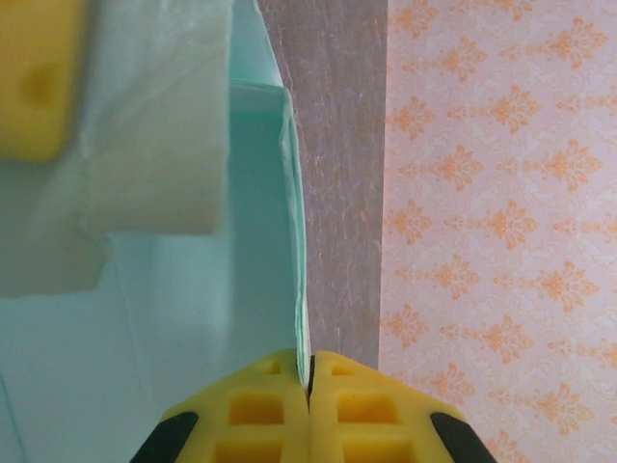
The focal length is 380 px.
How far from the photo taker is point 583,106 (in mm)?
435

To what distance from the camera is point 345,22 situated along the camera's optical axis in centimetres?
38.3

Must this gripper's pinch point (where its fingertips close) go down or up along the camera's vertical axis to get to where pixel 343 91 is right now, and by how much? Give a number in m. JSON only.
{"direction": "up", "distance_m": 0.175}

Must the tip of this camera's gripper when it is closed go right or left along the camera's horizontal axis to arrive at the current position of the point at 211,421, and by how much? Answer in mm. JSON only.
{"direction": "left", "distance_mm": 17}

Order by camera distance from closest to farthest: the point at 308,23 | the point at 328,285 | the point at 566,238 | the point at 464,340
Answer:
the point at 308,23, the point at 328,285, the point at 566,238, the point at 464,340

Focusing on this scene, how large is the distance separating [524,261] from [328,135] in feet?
0.97

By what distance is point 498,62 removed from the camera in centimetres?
47.3

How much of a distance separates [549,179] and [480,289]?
6.15 inches

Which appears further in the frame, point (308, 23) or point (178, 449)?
point (308, 23)

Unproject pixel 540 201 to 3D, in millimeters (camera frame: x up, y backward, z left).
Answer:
(33, -452, -275)

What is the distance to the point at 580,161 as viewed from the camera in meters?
0.43

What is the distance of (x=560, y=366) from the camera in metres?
0.44

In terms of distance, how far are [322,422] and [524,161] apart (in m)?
0.49

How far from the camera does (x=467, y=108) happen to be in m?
0.49

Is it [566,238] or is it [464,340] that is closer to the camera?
[566,238]

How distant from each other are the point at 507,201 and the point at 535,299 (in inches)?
4.88

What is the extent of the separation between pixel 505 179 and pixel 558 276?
13.0cm

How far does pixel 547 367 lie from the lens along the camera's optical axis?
0.45m

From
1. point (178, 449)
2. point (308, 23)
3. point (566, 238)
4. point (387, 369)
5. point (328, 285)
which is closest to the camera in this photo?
point (178, 449)

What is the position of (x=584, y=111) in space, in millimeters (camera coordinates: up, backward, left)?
(136, -434, -317)

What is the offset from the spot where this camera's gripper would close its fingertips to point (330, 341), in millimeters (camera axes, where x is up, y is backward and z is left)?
(-77, -278, -17)

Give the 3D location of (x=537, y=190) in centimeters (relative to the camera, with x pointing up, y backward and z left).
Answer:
(4.6, -45.3, -27.3)

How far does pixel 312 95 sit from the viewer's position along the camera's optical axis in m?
0.32

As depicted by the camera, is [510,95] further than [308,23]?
Yes

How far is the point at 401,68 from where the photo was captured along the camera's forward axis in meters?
0.53

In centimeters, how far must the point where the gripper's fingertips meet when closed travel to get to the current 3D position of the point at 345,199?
31.3

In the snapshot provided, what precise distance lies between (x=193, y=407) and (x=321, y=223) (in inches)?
11.25
